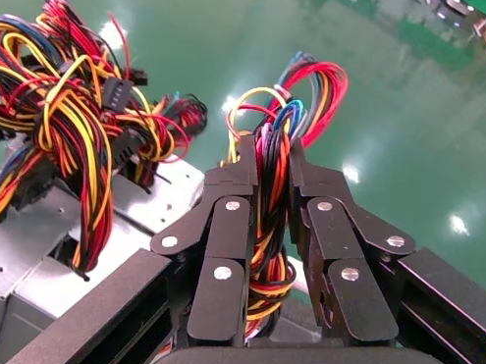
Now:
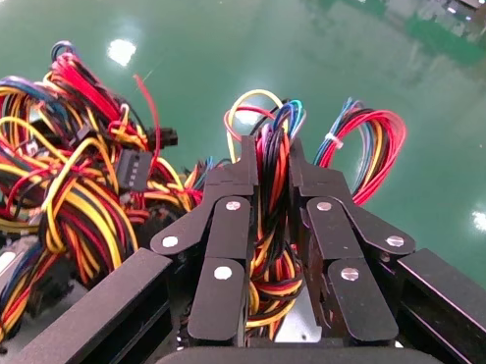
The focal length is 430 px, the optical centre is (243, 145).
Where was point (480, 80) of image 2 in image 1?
[464, 85]
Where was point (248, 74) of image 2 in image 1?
[239, 65]
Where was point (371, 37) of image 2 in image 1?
[361, 36]
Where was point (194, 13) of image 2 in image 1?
[187, 0]
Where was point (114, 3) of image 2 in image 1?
out of view
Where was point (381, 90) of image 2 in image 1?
[367, 88]
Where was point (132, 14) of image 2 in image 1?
out of view
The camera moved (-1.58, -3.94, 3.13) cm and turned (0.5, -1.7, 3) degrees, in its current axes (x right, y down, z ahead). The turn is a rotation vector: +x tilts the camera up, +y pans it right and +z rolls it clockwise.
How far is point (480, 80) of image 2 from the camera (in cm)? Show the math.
Same point in image 1: (464, 85)
Lens distortion: small
Corrected for the turn = (464, 85) rotated by (-0.5, 1.7, -3) degrees = (477, 76)
Parallax in y = 76 - 80 = -4 px, too small to triangulate
Depth ≈ 364.3 cm
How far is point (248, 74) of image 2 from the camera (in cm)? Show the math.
Same point in image 1: (239, 65)
Lens distortion: small
Corrected for the turn = (239, 65) rotated by (-0.5, 1.7, -3) degrees = (248, 69)
Parallax in y = 69 - 74 = -5 px, too small to triangulate
Depth ≈ 238.4 cm
